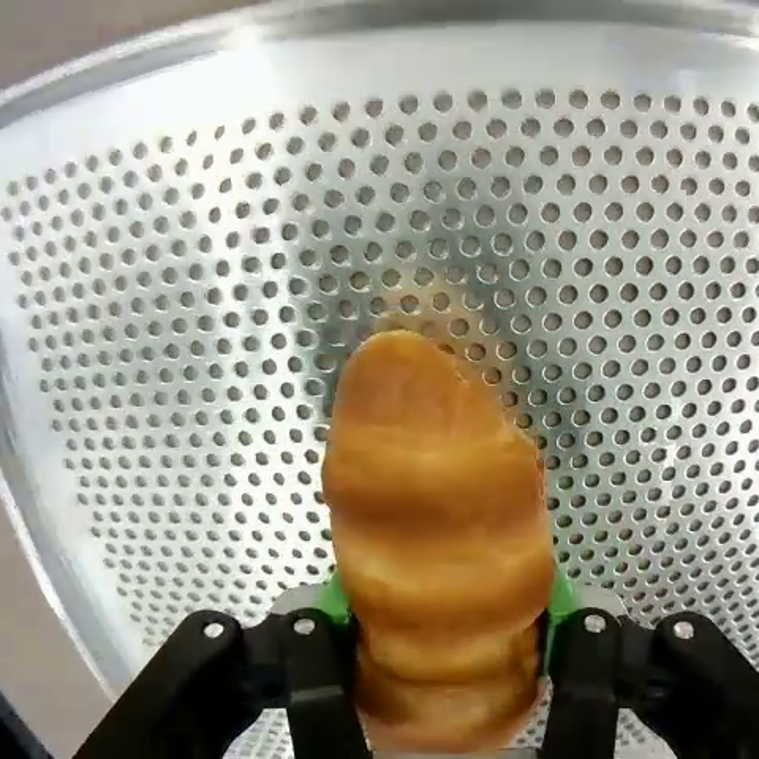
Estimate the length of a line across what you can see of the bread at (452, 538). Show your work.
True size ≈ 4.3 cm
Edges: (336, 553), (548, 527)
Apparent size = sqrt((548 - 336)^2 + (553 - 527)^2) = 214 px
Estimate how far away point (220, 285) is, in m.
0.140
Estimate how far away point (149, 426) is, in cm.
15.6
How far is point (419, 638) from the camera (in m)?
0.101
